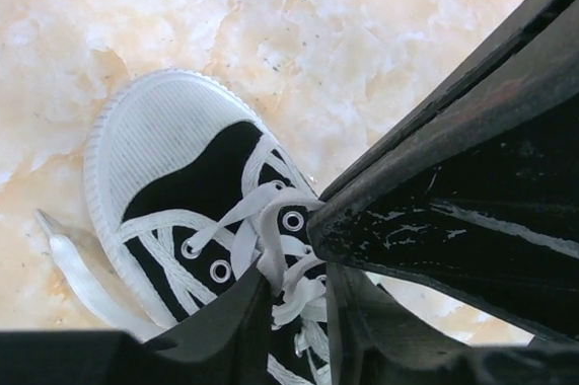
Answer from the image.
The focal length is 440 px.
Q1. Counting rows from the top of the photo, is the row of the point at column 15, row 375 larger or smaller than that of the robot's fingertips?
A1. The row number is larger for the point at column 15, row 375.

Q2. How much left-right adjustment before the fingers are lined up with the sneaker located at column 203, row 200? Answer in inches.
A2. About 1.7 inches to the left, I think.

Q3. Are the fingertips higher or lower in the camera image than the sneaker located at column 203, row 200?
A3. In the camera image, the fingertips appear lower than the sneaker located at column 203, row 200.

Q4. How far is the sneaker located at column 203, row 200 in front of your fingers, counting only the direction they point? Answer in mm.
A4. About 38 millimeters, forward only.

